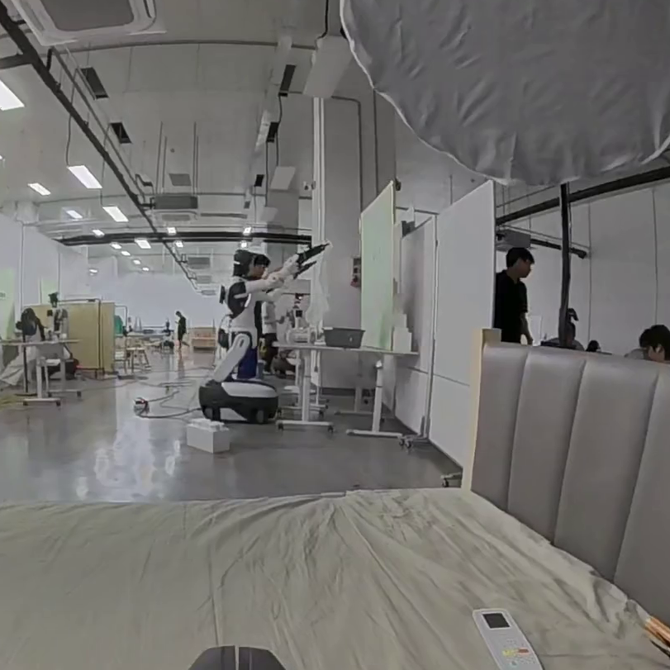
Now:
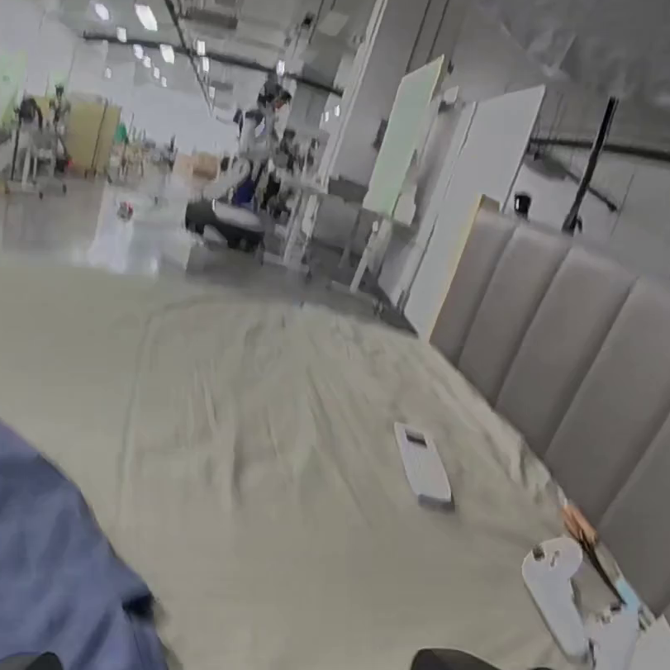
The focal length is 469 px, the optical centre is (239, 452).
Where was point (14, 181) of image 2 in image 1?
[30, 394]
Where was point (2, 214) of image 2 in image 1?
[24, 427]
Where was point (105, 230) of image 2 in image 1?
[125, 427]
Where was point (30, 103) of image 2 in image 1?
[29, 315]
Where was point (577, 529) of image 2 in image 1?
[663, 641]
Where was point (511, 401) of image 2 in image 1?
[570, 529]
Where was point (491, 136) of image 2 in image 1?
[460, 250]
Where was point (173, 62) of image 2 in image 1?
[149, 248]
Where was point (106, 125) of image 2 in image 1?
[103, 324]
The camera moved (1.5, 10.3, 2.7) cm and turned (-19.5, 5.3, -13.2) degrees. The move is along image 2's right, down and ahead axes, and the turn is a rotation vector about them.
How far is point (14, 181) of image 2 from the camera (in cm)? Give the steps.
Same point in image 1: (30, 394)
Lens distortion: too large to triangulate
Depth ≈ 455.2 cm
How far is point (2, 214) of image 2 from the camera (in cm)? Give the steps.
Same point in image 1: (24, 427)
Lens distortion: too large to triangulate
Depth ≈ 344.3 cm
